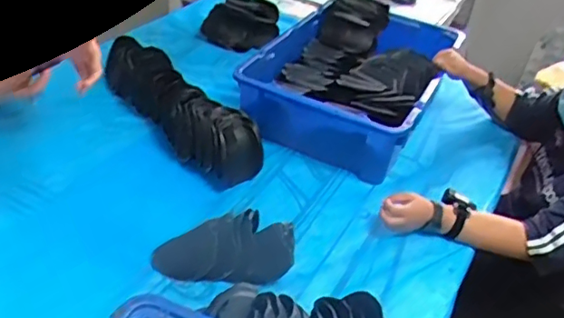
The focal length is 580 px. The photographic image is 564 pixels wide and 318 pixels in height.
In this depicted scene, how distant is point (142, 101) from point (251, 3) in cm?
81.0

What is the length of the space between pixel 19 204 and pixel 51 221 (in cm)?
7.8

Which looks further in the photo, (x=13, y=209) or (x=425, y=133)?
(x=425, y=133)

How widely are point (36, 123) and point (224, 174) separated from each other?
17.87 inches

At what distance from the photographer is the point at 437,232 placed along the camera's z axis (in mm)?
1243

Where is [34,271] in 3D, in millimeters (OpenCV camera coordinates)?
(-471, 213, 1103)

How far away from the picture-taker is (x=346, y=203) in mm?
1337

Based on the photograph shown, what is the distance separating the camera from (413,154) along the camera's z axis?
1544 mm

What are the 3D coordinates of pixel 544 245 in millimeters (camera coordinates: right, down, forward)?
(560, 185, 1236)

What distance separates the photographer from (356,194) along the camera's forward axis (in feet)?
4.528

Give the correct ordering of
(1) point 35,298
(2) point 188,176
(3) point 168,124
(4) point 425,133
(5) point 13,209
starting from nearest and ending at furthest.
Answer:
(1) point 35,298 → (5) point 13,209 → (2) point 188,176 → (3) point 168,124 → (4) point 425,133

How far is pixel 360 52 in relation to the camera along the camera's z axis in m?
1.881

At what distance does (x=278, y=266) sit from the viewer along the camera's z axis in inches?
42.51

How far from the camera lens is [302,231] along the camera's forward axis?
124.0 centimetres

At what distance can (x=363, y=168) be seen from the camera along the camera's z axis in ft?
4.786

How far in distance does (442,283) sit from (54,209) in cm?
82.5

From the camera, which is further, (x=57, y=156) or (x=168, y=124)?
(x=168, y=124)

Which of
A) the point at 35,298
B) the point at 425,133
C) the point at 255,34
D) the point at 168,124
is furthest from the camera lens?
the point at 255,34

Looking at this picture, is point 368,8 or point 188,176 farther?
point 368,8

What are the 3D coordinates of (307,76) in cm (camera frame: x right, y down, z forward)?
(7.6, -24.0, 169.2)

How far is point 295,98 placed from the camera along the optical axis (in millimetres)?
1415

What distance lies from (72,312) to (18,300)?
9.8 centimetres

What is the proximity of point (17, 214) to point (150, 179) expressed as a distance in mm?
286
